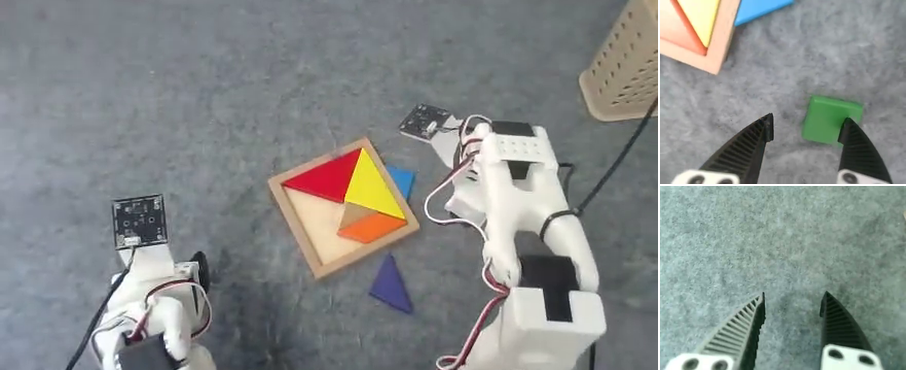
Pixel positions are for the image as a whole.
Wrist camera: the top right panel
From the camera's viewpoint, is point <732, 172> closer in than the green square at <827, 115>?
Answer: Yes
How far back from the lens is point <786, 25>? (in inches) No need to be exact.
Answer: About 4 in.
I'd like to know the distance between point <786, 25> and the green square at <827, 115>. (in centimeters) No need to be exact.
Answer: Roughly 7 cm.
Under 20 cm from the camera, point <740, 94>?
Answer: Yes
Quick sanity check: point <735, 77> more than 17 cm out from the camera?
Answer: No
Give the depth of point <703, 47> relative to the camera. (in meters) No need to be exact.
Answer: Roughly 0.10 m.
